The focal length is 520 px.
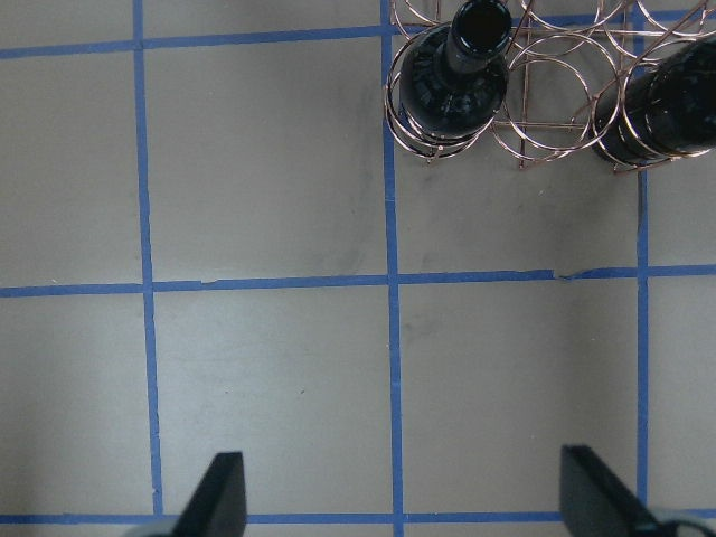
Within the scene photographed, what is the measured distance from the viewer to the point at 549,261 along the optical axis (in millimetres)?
495

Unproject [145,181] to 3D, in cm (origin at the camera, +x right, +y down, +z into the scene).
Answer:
(-21.6, -8.3, 51.1)

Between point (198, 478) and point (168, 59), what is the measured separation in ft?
1.370

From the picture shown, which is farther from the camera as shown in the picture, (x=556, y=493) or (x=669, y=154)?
(x=556, y=493)

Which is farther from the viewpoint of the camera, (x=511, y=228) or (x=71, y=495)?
(x=71, y=495)

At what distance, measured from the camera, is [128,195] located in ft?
1.681

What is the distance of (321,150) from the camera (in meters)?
0.500

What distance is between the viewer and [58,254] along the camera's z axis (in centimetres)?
51.9

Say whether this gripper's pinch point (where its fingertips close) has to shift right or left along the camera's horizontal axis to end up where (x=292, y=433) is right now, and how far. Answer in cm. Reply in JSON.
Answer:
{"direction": "left", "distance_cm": 8.3}

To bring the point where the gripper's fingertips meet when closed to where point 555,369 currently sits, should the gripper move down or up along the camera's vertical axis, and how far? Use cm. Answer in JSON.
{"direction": "down", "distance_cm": 4.1}

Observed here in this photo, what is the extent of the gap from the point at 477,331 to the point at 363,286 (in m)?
0.119

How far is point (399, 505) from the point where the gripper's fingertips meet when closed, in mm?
398

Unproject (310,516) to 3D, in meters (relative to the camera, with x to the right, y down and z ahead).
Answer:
(-0.055, 0.253, 0.520)

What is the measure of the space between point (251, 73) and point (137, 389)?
1.099 feet

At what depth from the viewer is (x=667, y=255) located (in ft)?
1.604

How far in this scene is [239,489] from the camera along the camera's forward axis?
0.456ft

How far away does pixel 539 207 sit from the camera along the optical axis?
493 mm

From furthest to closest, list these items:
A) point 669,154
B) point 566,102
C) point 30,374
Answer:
point 30,374
point 566,102
point 669,154

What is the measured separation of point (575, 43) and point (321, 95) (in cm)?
24.4

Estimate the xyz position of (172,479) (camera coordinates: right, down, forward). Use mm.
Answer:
(-195, 218, 525)

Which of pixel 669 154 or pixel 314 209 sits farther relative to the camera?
pixel 314 209

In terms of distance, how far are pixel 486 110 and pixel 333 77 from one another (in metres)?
0.210

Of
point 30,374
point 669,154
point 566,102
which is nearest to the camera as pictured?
point 669,154

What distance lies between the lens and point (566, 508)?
0.143 metres

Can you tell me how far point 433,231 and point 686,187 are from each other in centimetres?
24.0

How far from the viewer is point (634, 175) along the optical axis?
48.7cm

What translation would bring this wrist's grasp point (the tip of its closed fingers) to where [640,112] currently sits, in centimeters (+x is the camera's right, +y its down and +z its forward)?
(18.8, -17.0, 21.2)
